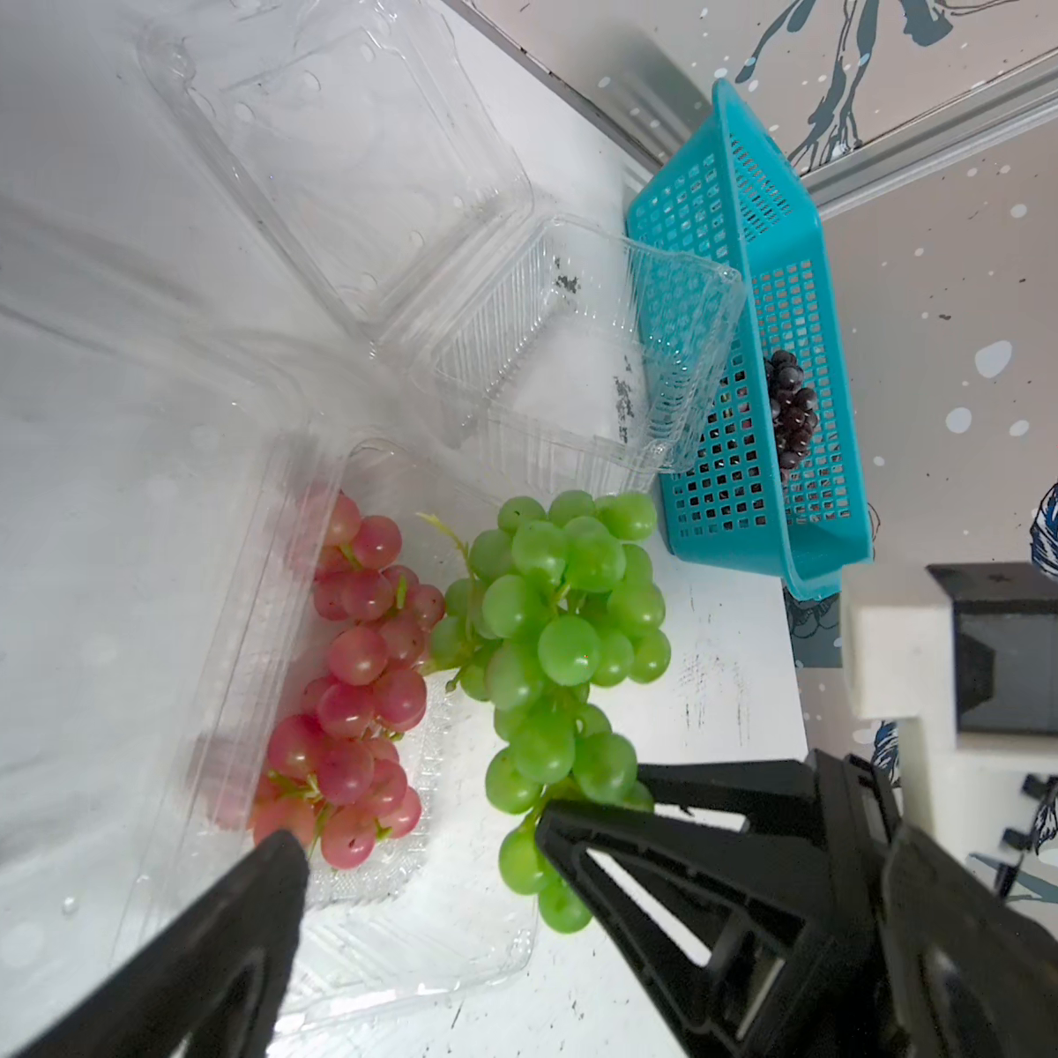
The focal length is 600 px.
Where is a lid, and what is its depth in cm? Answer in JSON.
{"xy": [33, 479], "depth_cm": 17.6}
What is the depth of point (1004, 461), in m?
0.579
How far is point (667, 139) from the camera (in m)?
0.583
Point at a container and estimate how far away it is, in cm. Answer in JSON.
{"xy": [322, 100], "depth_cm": 27.5}
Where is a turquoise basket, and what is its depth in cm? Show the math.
Pixel: (727, 207)
Endpoints: (714, 89), (772, 575)
Size in the image = sqrt((772 - 714)**2 + (575 - 89)**2) = 489 px
Actual size ~ 31.7 cm
Distance = focal length * actual size / size in the image = 600 * 31.7 / 489 = 38.9 cm
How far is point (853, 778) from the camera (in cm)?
19.3
